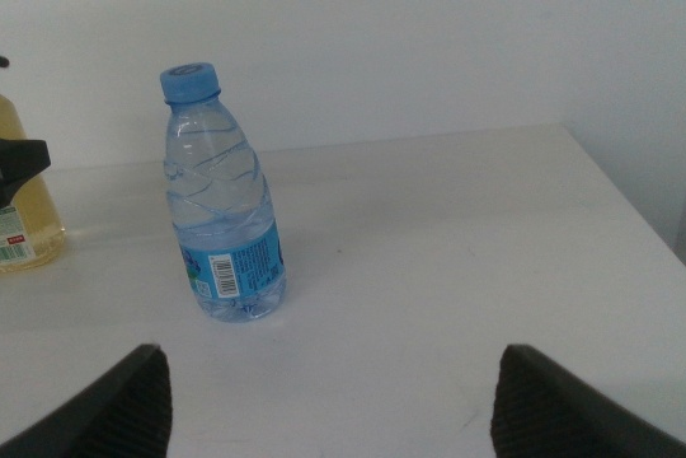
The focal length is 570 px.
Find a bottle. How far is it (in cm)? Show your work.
Position in the image: (222, 215)
Edges: (188, 65), (247, 319)
Size in the image = √((247 - 188)² + (319 - 65)²) = 261 px
Real size ≈ 16.7 cm
Distance from the camera = focal length · real size / size in the image = 570 · 16.7 / 261 = 36.5 cm
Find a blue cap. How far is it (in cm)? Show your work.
Position in the image: (189, 80)
Edges: (162, 90), (216, 76)
Size in the image = √((216 - 162)² + (90 - 76)²) = 56 px
Real size ≈ 3.1 cm
Distance from the camera = focal length · real size / size in the image = 570 · 3.1 / 56 = 31.6 cm
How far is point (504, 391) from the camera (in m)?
0.112
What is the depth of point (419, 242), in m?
0.452
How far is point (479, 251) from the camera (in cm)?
43.2
